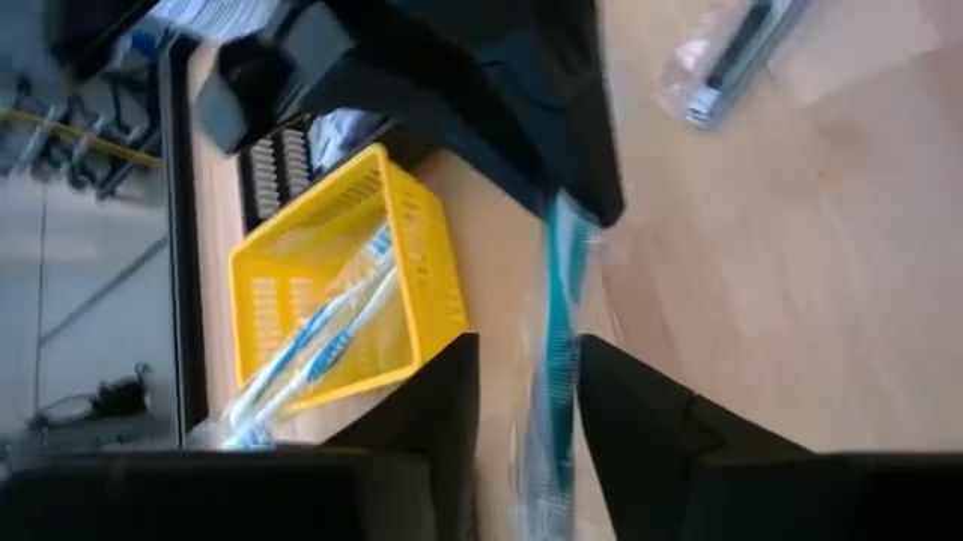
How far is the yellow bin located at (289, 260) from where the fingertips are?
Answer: 25.6 centimetres
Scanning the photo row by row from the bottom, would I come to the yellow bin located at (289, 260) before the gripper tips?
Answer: no
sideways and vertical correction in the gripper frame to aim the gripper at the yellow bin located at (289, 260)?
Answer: 14.1 centimetres to the left / 4.5 centimetres down
